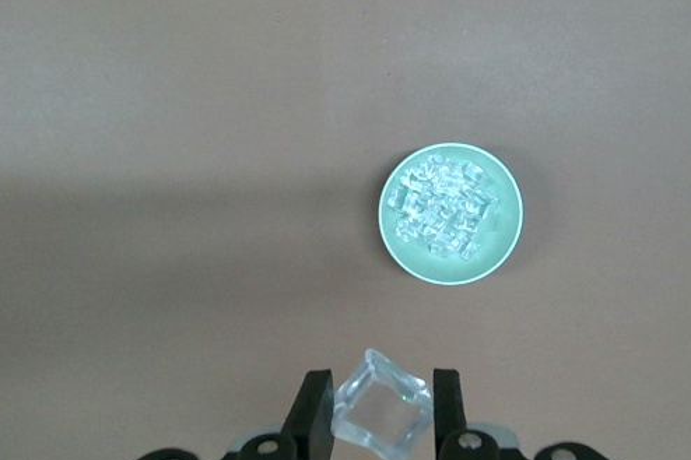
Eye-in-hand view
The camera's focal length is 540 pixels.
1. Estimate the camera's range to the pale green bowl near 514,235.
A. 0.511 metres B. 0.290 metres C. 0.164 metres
A
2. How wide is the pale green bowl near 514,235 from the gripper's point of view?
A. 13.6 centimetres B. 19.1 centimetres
A
